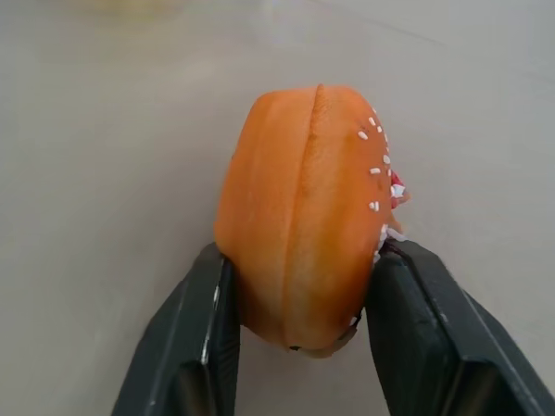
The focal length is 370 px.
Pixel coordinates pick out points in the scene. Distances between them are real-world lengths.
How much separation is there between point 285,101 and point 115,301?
72 millimetres

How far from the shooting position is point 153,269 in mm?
107

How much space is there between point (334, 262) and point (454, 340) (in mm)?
23

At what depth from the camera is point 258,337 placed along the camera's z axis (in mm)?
85

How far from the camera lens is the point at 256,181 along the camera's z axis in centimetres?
7.6

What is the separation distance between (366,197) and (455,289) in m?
0.023

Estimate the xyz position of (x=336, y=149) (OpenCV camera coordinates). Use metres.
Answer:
(0.012, -0.012, 0.074)

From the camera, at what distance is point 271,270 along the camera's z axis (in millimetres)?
71

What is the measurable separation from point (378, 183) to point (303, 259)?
2.4cm

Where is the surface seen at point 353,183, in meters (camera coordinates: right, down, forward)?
(0.015, -0.005, 0.073)

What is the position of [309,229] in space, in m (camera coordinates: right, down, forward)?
(0.006, 0.004, 0.069)

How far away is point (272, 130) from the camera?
79mm

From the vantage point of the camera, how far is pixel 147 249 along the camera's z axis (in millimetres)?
109

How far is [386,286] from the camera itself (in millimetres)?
72

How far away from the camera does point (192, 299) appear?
0.066m

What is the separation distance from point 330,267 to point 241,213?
0.069 feet

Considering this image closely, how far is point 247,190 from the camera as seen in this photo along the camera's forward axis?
0.076 m

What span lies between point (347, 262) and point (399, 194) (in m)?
0.035
